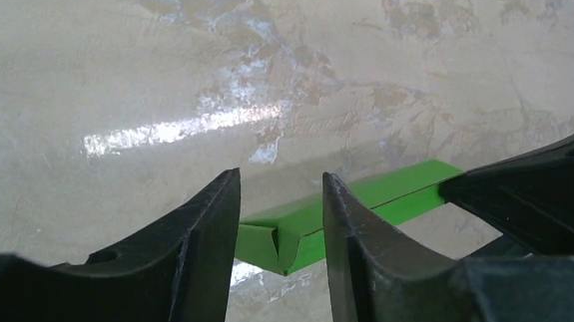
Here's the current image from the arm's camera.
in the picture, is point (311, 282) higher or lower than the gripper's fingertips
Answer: Lower
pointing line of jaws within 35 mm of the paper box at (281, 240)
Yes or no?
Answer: No
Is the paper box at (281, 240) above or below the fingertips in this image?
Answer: Below
